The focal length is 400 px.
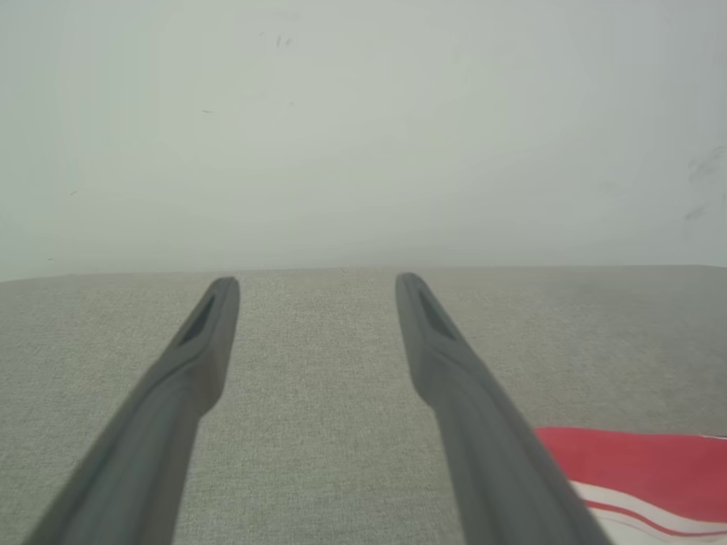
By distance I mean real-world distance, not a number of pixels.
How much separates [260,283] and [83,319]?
17.7 centimetres

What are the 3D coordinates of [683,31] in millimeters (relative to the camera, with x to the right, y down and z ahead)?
(483, -363, 589)

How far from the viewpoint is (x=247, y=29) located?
0.489 m

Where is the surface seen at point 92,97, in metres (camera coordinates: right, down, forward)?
(-0.367, -0.238, 0.496)

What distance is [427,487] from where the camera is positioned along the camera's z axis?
0.800 ft

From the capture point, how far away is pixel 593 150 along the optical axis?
65.8 cm

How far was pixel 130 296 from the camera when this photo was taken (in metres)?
0.408

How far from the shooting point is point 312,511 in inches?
8.89

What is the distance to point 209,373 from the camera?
79 millimetres

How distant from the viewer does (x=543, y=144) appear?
0.637 meters

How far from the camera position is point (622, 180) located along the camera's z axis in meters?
0.694

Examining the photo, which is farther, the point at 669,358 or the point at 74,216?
the point at 74,216

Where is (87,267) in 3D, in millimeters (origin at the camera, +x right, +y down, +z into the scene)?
(-451, -8, 613)

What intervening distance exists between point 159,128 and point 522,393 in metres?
0.547

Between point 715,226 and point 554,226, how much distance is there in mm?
344

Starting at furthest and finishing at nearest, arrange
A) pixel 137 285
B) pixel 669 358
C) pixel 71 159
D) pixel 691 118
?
pixel 691 118 > pixel 71 159 > pixel 137 285 > pixel 669 358

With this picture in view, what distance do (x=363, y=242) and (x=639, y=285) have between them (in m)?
0.382

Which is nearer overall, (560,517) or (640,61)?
(560,517)

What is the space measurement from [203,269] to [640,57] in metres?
0.758

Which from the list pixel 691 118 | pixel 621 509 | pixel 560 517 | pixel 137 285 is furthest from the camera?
pixel 691 118

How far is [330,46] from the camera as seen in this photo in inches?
20.30

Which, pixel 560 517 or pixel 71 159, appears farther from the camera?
pixel 71 159

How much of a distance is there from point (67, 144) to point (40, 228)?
0.150 m
